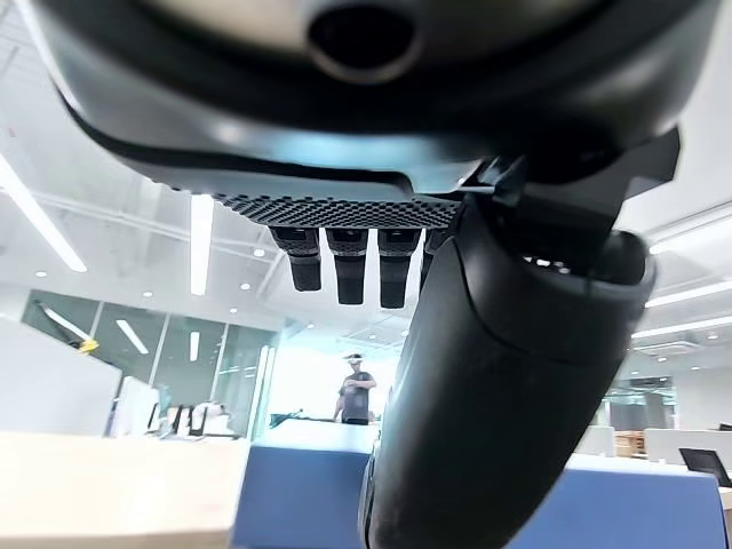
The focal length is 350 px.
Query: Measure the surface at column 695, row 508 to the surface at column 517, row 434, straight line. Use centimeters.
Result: About 20.1 cm
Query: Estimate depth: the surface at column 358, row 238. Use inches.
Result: About 5.0 in
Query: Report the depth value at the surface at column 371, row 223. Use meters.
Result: About 0.096 m
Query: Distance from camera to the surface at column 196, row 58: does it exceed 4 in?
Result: No
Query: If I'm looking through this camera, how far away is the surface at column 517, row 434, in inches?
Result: About 2.6 in
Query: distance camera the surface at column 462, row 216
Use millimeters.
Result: About 68 mm
